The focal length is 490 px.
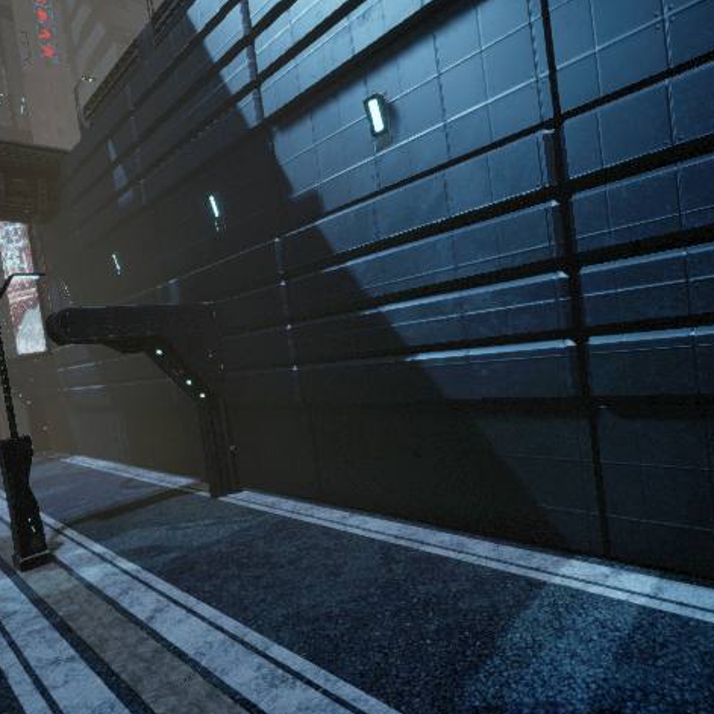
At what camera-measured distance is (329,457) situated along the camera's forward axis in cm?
1044

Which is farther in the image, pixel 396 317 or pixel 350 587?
pixel 396 317

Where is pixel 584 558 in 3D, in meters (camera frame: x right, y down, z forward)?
(3.23, 2.86, 6.73)

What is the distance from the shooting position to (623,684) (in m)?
4.38

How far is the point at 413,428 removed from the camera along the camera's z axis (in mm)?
8725

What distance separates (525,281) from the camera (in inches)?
266

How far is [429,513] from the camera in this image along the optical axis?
868 centimetres

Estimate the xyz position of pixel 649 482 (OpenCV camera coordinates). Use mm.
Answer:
(3761, 1617, 6083)

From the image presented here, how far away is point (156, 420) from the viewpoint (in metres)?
16.4

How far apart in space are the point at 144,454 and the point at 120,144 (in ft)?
33.7

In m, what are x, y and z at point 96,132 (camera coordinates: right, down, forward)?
(-8.65, -7.46, 16.53)

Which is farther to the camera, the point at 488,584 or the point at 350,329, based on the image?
the point at 350,329

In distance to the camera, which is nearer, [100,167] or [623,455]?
[623,455]

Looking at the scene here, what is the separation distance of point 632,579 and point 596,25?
274 inches

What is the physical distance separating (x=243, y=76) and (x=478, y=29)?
5.71m

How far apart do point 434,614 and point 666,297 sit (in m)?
4.71

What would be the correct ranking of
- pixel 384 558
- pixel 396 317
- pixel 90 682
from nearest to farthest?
pixel 90 682, pixel 384 558, pixel 396 317

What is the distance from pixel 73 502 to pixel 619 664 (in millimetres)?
14263

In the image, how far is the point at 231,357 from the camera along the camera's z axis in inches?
485

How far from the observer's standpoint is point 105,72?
4305 centimetres

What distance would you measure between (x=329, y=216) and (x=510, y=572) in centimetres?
687

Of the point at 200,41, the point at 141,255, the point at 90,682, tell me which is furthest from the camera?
the point at 141,255

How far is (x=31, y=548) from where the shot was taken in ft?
30.7
